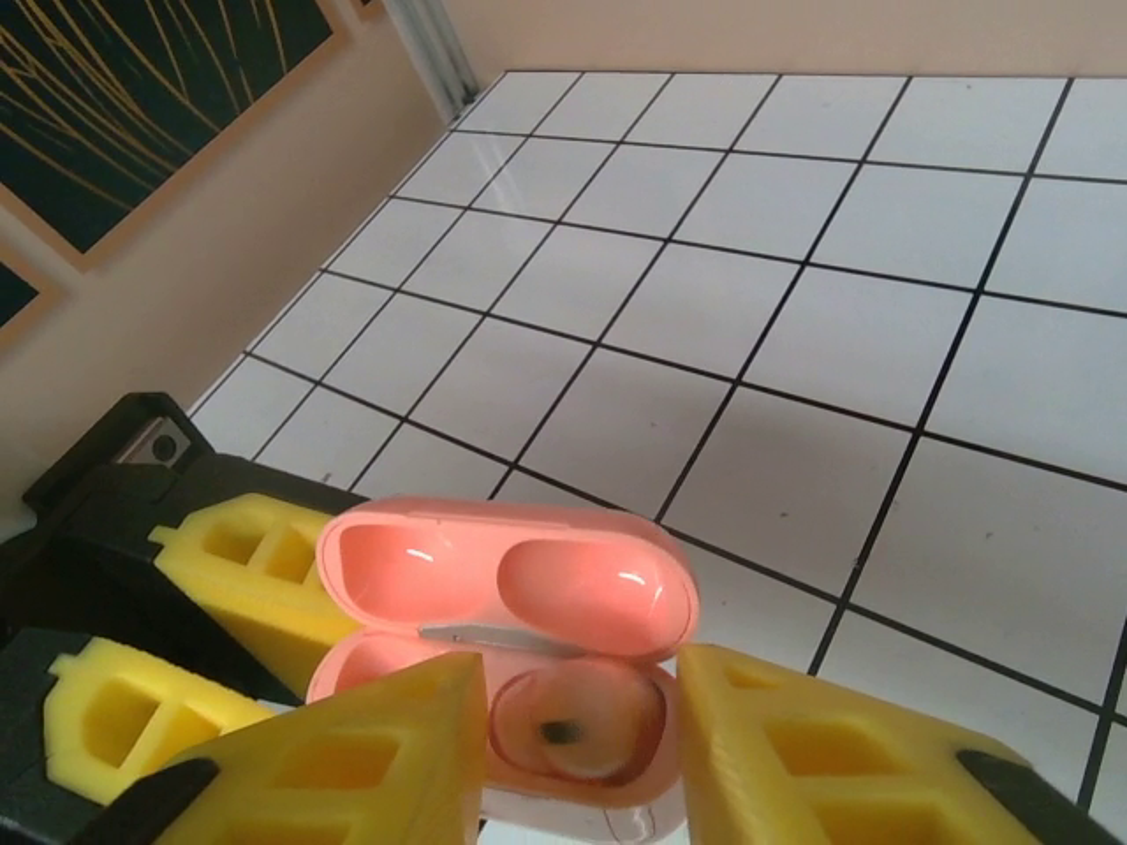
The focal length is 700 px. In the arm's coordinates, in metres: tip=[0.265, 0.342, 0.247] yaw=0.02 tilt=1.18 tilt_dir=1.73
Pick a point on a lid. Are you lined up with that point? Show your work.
Lid: at (596, 581)
Going straight down, the gripper lands at: (579, 688)
Gap right in the image: about 0.003 m
Gap up in the image: about 0.013 m
Image right, in the arm's axes = (cos(yaw), sin(yaw)) = (cos(0.02), sin(0.02)) = (1.000, 0.020)
Image up, in the arm's axes = (-sin(yaw), cos(yaw)) = (-0.020, 1.000)
Move = gap right * image right + gap up * image up = 0.003 * (1.000, 0.020) + 0.013 * (-0.020, 1.000) = (0.003, 0.013) m
New position = tip + move = (0.265, 0.342) + (0.003, 0.013) = (0.268, 0.355) m
Distance to move = sqrt(0.003^2 + 0.013^2) = 0.013 m
Lined up (within 0.02 m)? 0.013 < 0.02, so yes
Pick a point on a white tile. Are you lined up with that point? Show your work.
White tile: at (918, 224)
Going straight down, the gripper lands at: (579, 688)
Gap right in the image: about 0.156 m
Gap up in the image: about 0.335 m
Image right, in the arm's axes = (cos(yaw), sin(yaw)) = (cos(0.02), sin(0.02)) = (1.000, 0.020)
Image up, in the arm's axes = (-sin(yaw), cos(yaw)) = (-0.020, 1.000)
Move = gap right * image right + gap up * image up = 0.156 * (1.000, 0.020) + 0.335 * (-0.020, 1.000) = (0.149, 0.338) m
New position = tip + move = (0.265, 0.342) + (0.149, 0.338) = (0.414, 0.680) m
Distance to move = sqrt(0.149^2 + 0.338^2) = 0.369 m
Lined up (within 0.02 m)? 0.369 >= 0.02, so no
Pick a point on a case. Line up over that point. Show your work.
Case: at (530, 588)
Going straight down, the gripper lands at: (579, 688)
Gap right in the image: about -0.007 m
Gap up in the image: about 0.014 m
Image right, in the arm's axes = (cos(yaw), sin(yaw)) = (cos(0.02), sin(0.02)) = (1.000, 0.020)
Image up, in the arm's axes = (-sin(yaw), cos(yaw)) = (-0.020, 1.000)
Move = gap right * image right + gap up * image up = -0.007 * (1.000, 0.020) + 0.014 * (-0.020, 1.000) = (-0.007, 0.014) m
New position = tip + move = (0.265, 0.342) + (-0.007, 0.014) = (0.258, 0.356) m
Distance to move = sqrt((-0.007)^2 + 0.014^2) = 0.016 m
Lined up before moving (within 0.02 m)? 0.016 < 0.02, so yes
